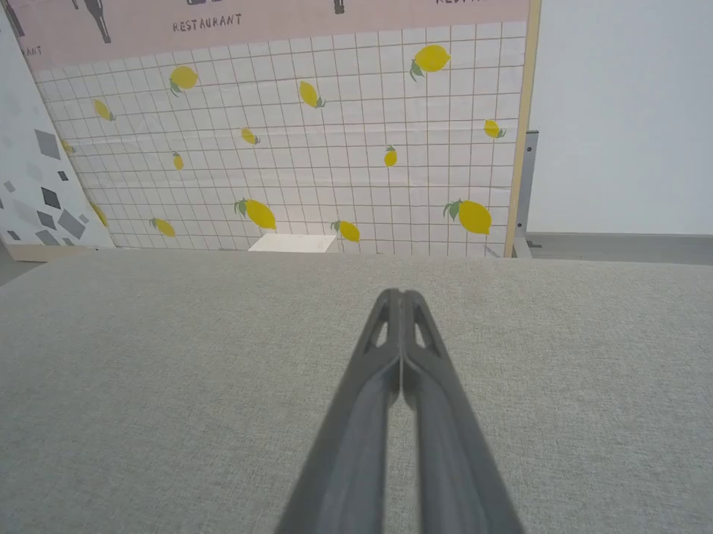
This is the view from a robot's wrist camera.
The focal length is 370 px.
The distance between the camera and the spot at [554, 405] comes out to 23.3 cm.
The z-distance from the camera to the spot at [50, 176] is 117.7 cm.
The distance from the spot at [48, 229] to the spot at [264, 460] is 149.6 cm.
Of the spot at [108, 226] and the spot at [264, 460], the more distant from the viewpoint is the spot at [108, 226].
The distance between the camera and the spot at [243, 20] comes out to 79.4 cm.
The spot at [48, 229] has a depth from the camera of 132.0 cm.
